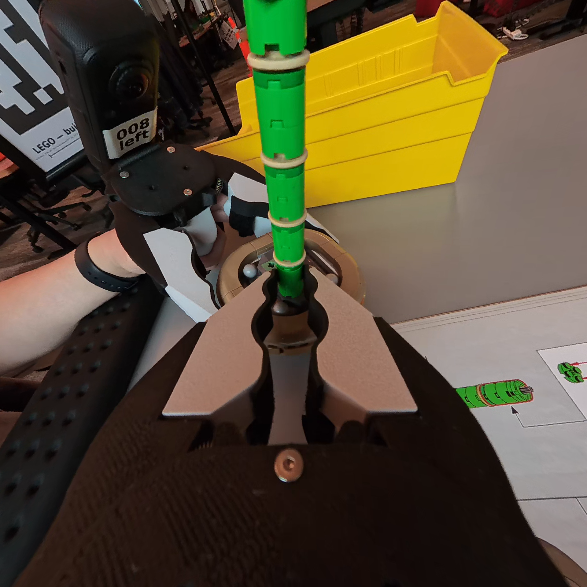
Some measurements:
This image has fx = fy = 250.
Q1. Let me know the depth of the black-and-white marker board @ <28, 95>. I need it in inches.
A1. ~18.5 in

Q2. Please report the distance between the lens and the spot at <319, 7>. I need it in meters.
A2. ~1.019 m

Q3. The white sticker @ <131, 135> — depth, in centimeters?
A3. ~16.0 cm

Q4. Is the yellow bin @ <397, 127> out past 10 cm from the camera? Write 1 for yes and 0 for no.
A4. 1

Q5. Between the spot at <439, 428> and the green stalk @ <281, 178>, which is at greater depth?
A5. The green stalk @ <281, 178>

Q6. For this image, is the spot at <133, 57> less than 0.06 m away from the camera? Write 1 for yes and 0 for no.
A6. 0

